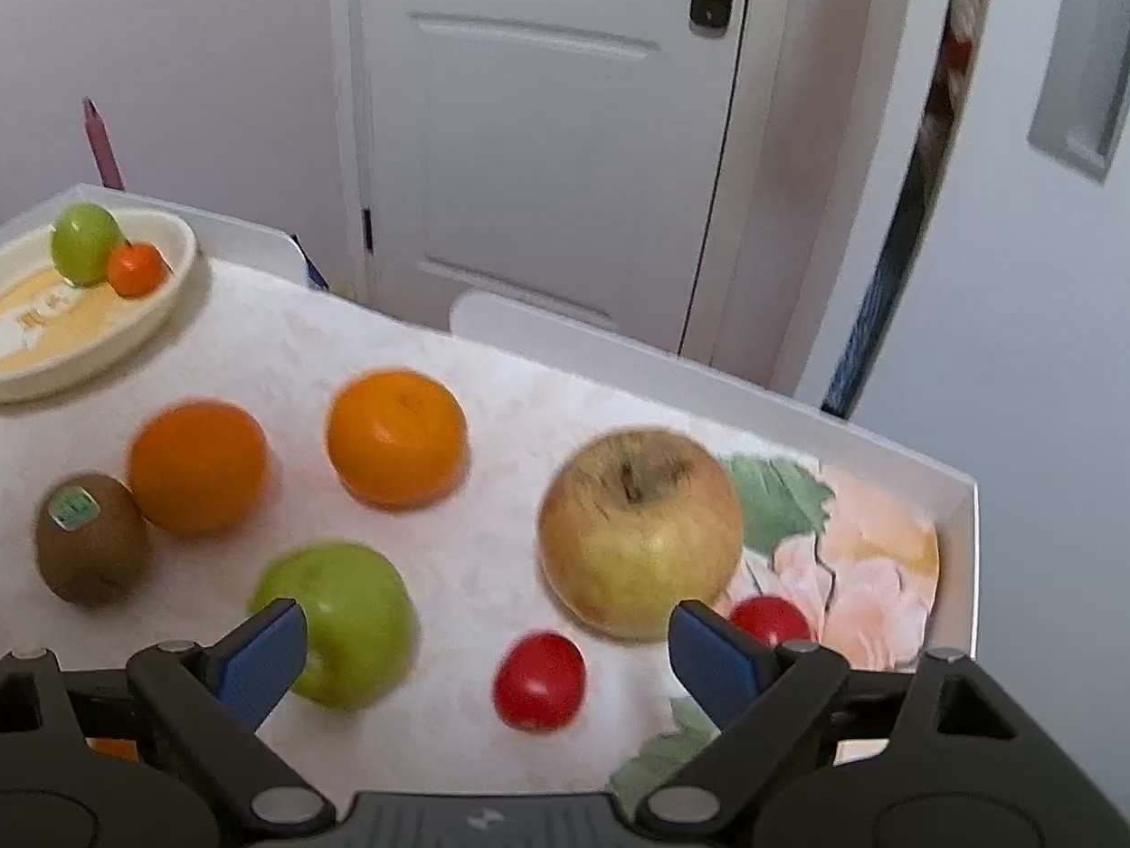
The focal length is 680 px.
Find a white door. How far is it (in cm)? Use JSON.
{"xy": [528, 102], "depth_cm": 112.1}
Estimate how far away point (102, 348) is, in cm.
32.1
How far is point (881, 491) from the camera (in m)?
0.273
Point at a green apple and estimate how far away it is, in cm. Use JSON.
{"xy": [343, 623], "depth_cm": 19.4}
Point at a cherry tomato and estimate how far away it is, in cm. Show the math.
Location: (539, 679)
Edges: (493, 678), (586, 685)
Span in the image = √((586 − 493)² + (685 − 678)²) = 93 px
Actual span ≈ 3.0 cm
Depth = focal length × actual span ÷ span in the image = 680 × 3.0 ÷ 93 = 21.9 cm
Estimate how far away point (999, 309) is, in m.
0.258
